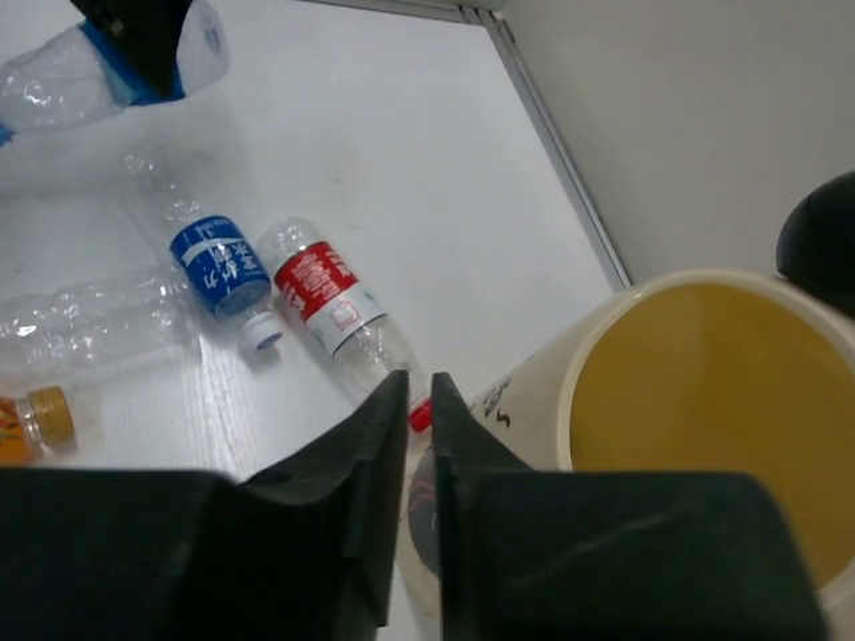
Depth-wise, along the approach, the red-labelled bottle @ (334,303) lies in front of the fingers by 21.9 cm.
The lateral shift required before the jaws line up with the red-labelled bottle @ (334,303) is 8.6 cm to the left.
